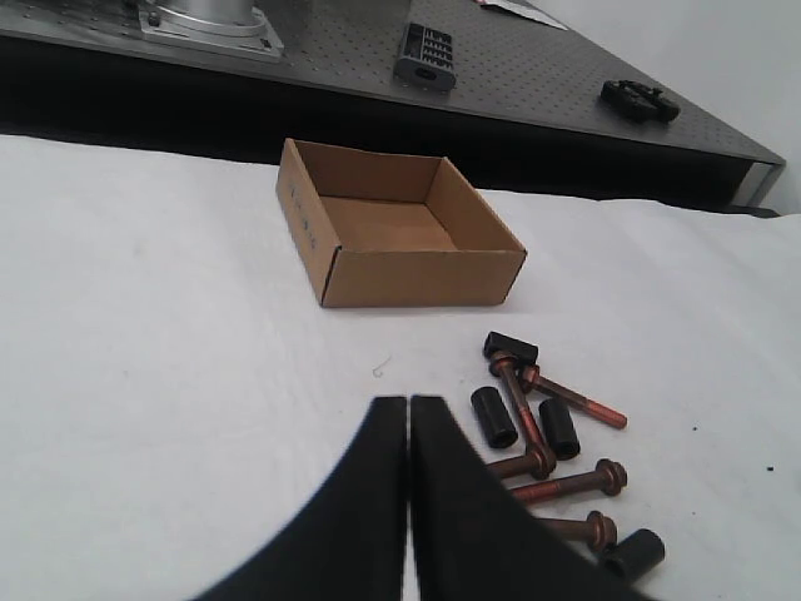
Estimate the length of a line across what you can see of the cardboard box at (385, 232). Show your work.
Physical size ≈ 17.5 cm
Opposite edges: (286, 220), (525, 250)
Size in pixels = √((525 − 286)² + (250 − 220)²) = 241 px
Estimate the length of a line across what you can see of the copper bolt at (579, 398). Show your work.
Physical size ≈ 7.1 cm
Opposite edges: (520, 375), (625, 416)
Size in pixels = √((625 − 520)² + (416 − 375)²) = 113 px
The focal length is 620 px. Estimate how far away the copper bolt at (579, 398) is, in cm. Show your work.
Distance = focal length × physical size / size in pixels = 620 × 7.1 / 113 = 39.0 cm
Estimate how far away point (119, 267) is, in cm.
37.9
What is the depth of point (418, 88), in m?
0.656
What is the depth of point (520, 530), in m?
0.073
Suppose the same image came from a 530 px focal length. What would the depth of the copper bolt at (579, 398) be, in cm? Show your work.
Distance = focal length × physical size / size in pixels = 530 × 7.1 / 113 = 33.3 cm
